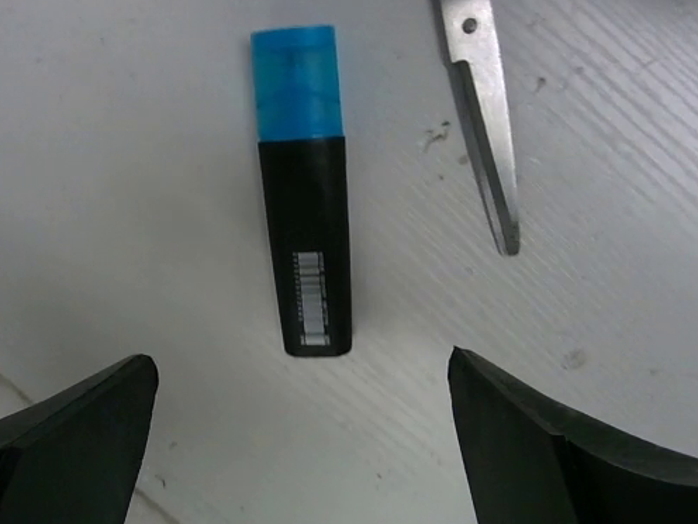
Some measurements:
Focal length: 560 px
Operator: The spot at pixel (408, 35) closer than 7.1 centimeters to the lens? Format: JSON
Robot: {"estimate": false}
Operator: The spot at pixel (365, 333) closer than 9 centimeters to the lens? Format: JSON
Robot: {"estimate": false}
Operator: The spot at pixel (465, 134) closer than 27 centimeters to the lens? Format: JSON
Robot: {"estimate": true}
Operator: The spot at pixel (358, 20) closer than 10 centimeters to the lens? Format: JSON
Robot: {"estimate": false}
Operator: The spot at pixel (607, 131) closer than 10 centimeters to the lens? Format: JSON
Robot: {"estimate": false}
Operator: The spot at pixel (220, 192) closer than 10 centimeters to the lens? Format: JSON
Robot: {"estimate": false}
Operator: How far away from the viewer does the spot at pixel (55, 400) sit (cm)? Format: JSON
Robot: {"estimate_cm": 10}
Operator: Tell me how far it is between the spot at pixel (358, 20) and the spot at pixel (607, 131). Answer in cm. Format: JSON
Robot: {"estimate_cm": 8}
